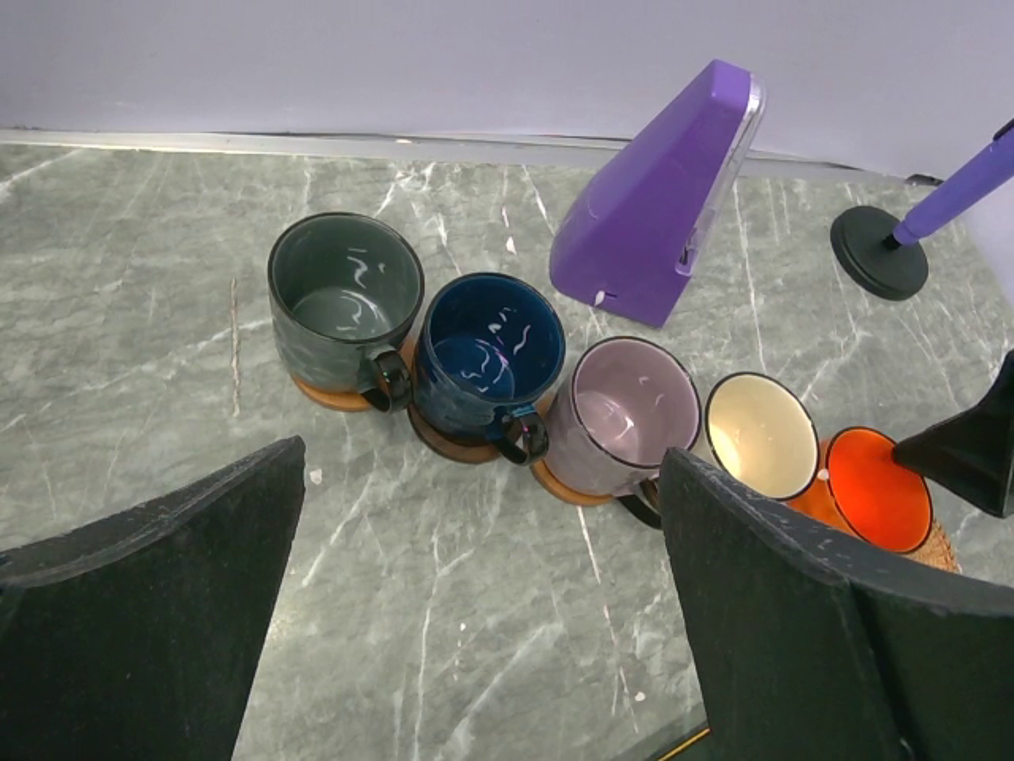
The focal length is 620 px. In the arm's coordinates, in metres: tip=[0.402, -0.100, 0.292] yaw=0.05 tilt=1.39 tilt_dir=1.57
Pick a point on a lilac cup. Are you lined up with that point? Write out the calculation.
Lilac cup: pixel (628, 405)
Going straight down, the gripper lands at: (367, 614)
Error right in the image ~ 0.165 m
Error up in the image ~ 0.147 m
Image right, in the arm's axes = (cos(yaw), sin(yaw)) = (cos(0.05), sin(0.05)) = (0.999, 0.050)
Image up, in the arm's axes = (-sin(yaw), cos(yaw)) = (-0.050, 0.999)
Move = error right * image right + error up * image up = 0.165 * (0.999, 0.050) + 0.147 * (-0.050, 0.999) = (0.157, 0.155) m
Target = tip + move = (0.402, -0.100) + (0.157, 0.155) = (0.559, 0.055) m
Distance to move = sqrt(0.157**2 + 0.155**2) = 0.221 m
Lined up (within 0.02 m)? 0.221 >= 0.02, so no
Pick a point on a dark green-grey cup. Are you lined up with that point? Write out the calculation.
Dark green-grey cup: pixel (346, 281)
Going straight down, the gripper lands at: (367, 614)
Error right in the image ~ -0.044 m
Error up in the image ~ 0.206 m
Image right, in the arm's axes = (cos(yaw), sin(yaw)) = (cos(0.05), sin(0.05)) = (0.999, 0.050)
Image up, in the arm's axes = (-sin(yaw), cos(yaw)) = (-0.050, 0.999)
Move = error right * image right + error up * image up = -0.044 * (0.999, 0.050) + 0.206 * (-0.050, 0.999) = (-0.054, 0.204) m
Target = tip + move = (0.402, -0.100) + (-0.054, 0.204) = (0.348, 0.104) m
Distance to move = sqrt((-0.054)**2 + 0.204**2) = 0.211 m
Lined up (within 0.02 m)? 0.211 >= 0.02, so no
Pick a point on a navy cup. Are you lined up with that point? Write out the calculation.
Navy cup: pixel (491, 349)
Going straight down, the gripper lands at: (367, 614)
Error right in the image ~ 0.063 m
Error up in the image ~ 0.176 m
Image right, in the arm's axes = (cos(yaw), sin(yaw)) = (cos(0.05), sin(0.05)) = (0.999, 0.050)
Image up, in the arm's axes = (-sin(yaw), cos(yaw)) = (-0.050, 0.999)
Move = error right * image right + error up * image up = 0.063 * (0.999, 0.050) + 0.176 * (-0.050, 0.999) = (0.054, 0.179) m
Target = tip + move = (0.402, -0.100) + (0.054, 0.179) = (0.456, 0.079) m
Distance to move = sqrt(0.054**2 + 0.179**2) = 0.187 m
Lined up (within 0.02 m)? 0.187 >= 0.02, so no
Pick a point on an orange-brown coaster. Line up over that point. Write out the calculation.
Orange-brown coaster: pixel (336, 400)
Going straight down, the gripper lands at: (367, 614)
Error right in the image ~ -0.037 m
Error up in the image ~ 0.134 m
Image right, in the arm's axes = (cos(yaw), sin(yaw)) = (cos(0.05), sin(0.05)) = (0.999, 0.050)
Image up, in the arm's axes = (-sin(yaw), cos(yaw)) = (-0.050, 0.999)
Move = error right * image right + error up * image up = -0.037 * (0.999, 0.050) + 0.134 * (-0.050, 0.999) = (-0.044, 0.132) m
Target = tip + move = (0.402, -0.100) + (-0.044, 0.132) = (0.358, 0.032) m
Distance to move = sqrt((-0.044)**2 + 0.132**2) = 0.139 m
Lined up already (within 0.02 m)? 0.139 >= 0.02, so no
